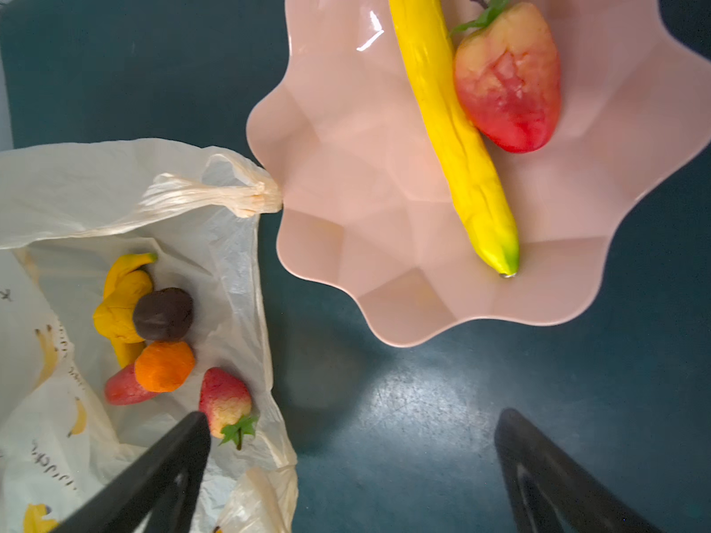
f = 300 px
### Suppose the long smooth banana is rotated so it points at the dark brown fruit at 162,313. Does it then point right or left in the camera's view?
[A] right
[B] left
[B] left

### A vertical partition drawn in the image halfway between the long smooth banana and the dark brown fruit at 162,313 splits the picture in two. Which part holds the long smooth banana: left or right?
[A] right
[B] left
[A] right

### Reading the picture upward from its lower edge, which comes last, the long smooth banana or the leaf-topped strawberry at 225,399?
[A] the leaf-topped strawberry
[B] the long smooth banana
[B] the long smooth banana

### Laying a cloth over one half of the frame, right or left, which half leaves the leaf-topped strawberry at 225,399 uncovered?
[A] left
[B] right
[B] right

